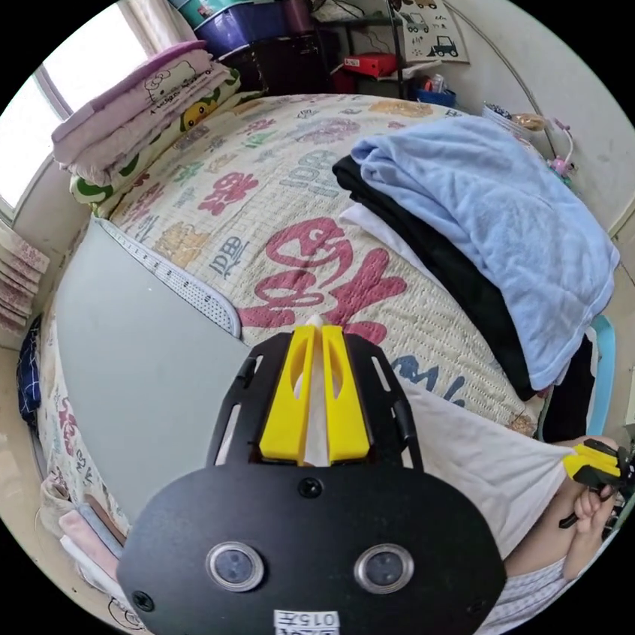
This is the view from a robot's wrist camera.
Q1. If I'm looking through this camera, how far away is the spot at x=482, y=296?
A1. 22 centimeters

Q2. If I'm looking through this camera, how far away is the spot at x=217, y=380?
A2. 27 centimeters

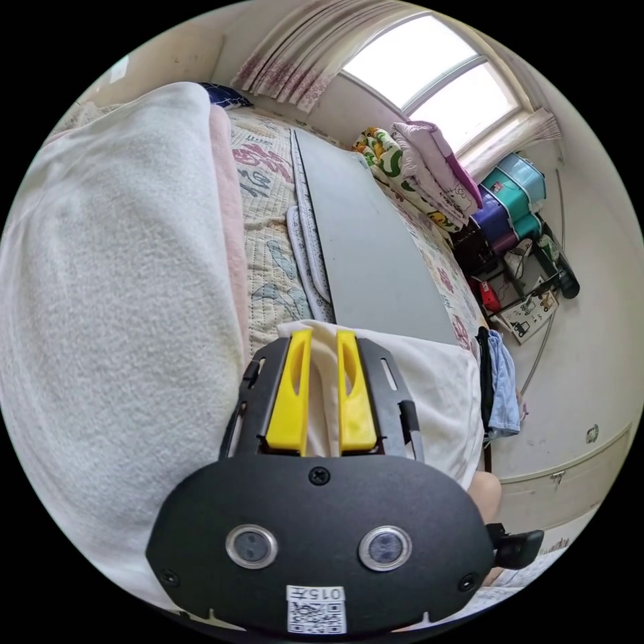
Q3. If I'm looking through this camera, how far away is the spot at x=229, y=430?
A3. 6 centimeters

Q4. If I'm looking through this camera, how far away is the spot at x=369, y=384?
A4. 8 centimeters

